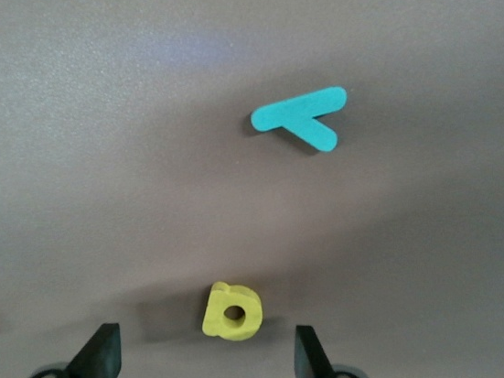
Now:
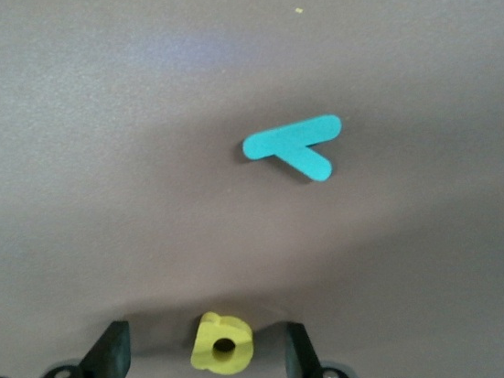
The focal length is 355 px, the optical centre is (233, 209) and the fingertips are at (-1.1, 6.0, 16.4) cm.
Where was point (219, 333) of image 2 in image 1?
[229, 301]
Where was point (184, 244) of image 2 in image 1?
[194, 216]
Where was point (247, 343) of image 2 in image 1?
[256, 310]
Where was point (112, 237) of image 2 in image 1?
[125, 210]
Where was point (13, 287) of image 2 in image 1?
[29, 261]
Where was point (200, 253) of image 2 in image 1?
[210, 225]
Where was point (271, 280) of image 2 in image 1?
[279, 251]
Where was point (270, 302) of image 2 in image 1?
[278, 274]
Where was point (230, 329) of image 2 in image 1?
[240, 297]
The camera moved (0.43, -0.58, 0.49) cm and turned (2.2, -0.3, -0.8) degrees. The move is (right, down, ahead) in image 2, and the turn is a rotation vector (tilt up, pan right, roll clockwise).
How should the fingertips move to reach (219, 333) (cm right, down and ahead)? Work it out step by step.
Match in image 1: (229, 301)
Lens distortion: small
Without the rotation = (229, 301) rotated by (-2.2, 0.3, 0.8) degrees = (229, 316)
Disparity in y = 316 − 333 = -17 px
Pixels from centre = 316 − 209 = 107 px
Depth = (focal length × move down − pixels from centre × move ahead) ÷ disparity = (355 × (-0.58) − 107 × 0.49) ÷ (-17) = (-205.9 − 52.43) ÷ (-17) = -258.33 ÷ (-17) = 15.2 cm
Right of the camera = (x − centre x) × depth ÷ focal length = (219 − 233) × 15.2 ÷ 355 = -0.6 cm
Down from the camera = (y − centre y) × depth ÷ focal length = (333 − 209) × 15.2 ÷ 355 = 5.3 cm
Offset = (right, down, depth) − fingertips = (-0.6, 5.3, 15.2) − (-1.1, 6.0, 16.4) = (0.5, -0.7, -1.2) cm
If I closed now, would that point be between the fingertips? yes
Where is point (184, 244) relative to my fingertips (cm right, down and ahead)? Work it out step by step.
Match in image 1: (194, 216)
Lens distortion: small
Without the rotation = (194, 216) rotated by (-2.2, 0.3, 0.8) degrees = (196, 229)
Disparity in y = 229 − 244 = -15 px
Pixels from centre = 229 − 209 = 20 px
Depth = (focal length × move down − pixels from centre × move ahead) ÷ disparity = (355 × (-0.58) − 20 × 0.49) ÷ (-15) = (-205.9 − 9.8) ÷ (-15) = -215.7 ÷ (-15) = 14.4 cm
Right of the camera = (x − centre x) × depth ÷ focal length = (184 − 233) × 14.4 ÷ 355 = -2.0 cm
Down from the camera = (y − centre y) × depth ÷ focal length = (244 − 209) × 14.4 ÷ 355 = 1.4 cm
Offset = (right, down, depth) − fingertips = (-2.0, 1.4, 14.4) − (-1.1, 6.0, 16.4) = (-0.9, -4.6, -2.0) cm
If I closed now, would that point be between the fingertips? no
